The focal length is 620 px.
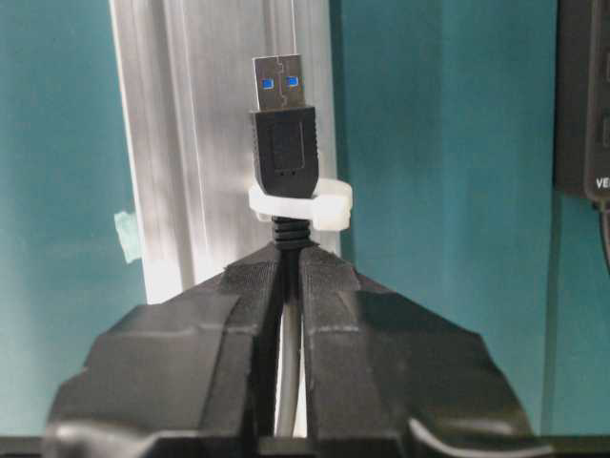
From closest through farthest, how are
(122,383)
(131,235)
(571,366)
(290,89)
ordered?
1. (122,383)
2. (290,89)
3. (131,235)
4. (571,366)

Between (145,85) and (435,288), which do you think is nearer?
(145,85)

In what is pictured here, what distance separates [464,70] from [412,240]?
60 mm

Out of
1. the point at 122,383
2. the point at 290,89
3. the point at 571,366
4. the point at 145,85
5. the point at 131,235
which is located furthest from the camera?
the point at 571,366

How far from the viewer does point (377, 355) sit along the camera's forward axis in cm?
8.0

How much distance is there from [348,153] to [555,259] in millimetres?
88

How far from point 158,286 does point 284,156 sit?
0.068 metres

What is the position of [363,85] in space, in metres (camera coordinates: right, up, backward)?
(0.020, 0.050, -0.202)

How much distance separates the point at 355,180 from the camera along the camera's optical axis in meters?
0.209

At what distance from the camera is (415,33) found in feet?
0.659

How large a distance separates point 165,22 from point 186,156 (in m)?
0.037

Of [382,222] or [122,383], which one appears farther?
[382,222]

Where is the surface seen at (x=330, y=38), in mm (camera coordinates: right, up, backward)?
(9, 63, -197)

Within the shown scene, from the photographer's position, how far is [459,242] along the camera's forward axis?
22.0 centimetres

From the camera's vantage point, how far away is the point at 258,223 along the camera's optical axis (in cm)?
19.0

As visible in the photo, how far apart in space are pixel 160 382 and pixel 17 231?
0.483 ft

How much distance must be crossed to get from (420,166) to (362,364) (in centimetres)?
14.3

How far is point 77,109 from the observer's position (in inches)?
7.49

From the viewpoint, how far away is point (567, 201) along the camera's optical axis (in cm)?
22.4

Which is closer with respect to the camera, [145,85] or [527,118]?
[145,85]

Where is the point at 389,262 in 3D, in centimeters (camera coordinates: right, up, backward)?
(3.1, -0.9, -21.8)

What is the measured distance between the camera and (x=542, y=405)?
0.793 ft

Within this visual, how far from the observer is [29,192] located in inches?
7.64
